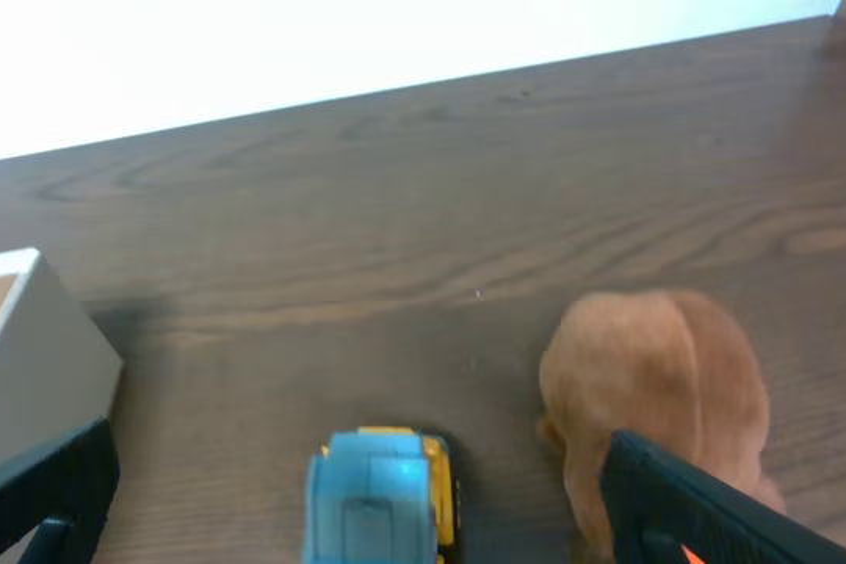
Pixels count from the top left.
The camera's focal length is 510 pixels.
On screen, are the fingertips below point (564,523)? no
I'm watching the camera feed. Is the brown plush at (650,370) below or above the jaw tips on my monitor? above
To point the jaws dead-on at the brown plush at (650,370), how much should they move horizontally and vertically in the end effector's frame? 109 mm to the right / 37 mm down
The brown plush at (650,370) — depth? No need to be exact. 187 mm
